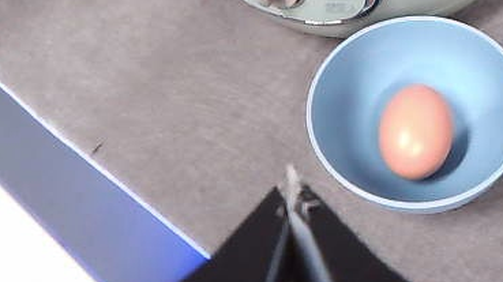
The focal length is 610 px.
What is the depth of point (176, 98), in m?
0.448
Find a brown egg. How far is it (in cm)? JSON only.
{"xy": [416, 131], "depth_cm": 35.1}
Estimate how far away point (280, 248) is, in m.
0.103
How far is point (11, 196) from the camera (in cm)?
44.1
